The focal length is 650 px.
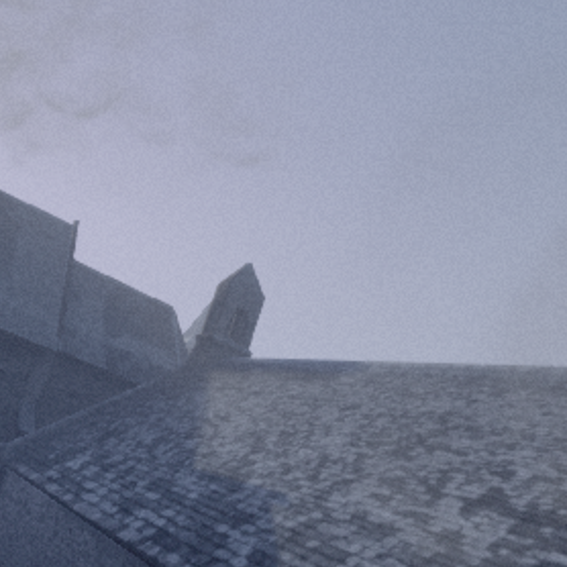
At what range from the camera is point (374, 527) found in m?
10.5

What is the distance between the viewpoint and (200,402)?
20.2 meters

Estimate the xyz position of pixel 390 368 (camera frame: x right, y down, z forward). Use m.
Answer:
(2.71, 2.34, 18.51)

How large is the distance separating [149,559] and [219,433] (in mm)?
5671

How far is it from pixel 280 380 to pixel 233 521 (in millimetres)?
8551

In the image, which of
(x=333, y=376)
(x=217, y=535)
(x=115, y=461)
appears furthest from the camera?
(x=333, y=376)

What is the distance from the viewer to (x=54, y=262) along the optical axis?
27019mm

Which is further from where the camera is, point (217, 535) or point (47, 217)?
point (47, 217)

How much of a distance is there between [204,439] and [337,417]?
3.49 metres

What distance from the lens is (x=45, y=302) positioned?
25.2 m

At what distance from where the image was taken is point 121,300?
29453 mm

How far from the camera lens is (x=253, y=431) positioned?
53.4 feet

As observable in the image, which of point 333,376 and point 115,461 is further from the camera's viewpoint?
point 333,376

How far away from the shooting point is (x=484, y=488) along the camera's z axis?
36.1 feet

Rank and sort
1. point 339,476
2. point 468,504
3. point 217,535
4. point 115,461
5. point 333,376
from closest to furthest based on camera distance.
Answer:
1. point 468,504
2. point 217,535
3. point 339,476
4. point 115,461
5. point 333,376

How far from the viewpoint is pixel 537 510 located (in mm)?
10068

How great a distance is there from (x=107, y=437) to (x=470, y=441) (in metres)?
11.2

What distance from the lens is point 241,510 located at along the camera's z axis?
12.2m

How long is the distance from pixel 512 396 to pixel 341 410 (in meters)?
3.73

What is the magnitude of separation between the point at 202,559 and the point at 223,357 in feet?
47.6

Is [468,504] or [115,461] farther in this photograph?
[115,461]

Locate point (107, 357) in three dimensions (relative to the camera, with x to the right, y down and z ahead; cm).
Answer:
(-738, 313, 2603)

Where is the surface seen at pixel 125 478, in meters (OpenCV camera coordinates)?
(-3.96, 4.86, 15.59)
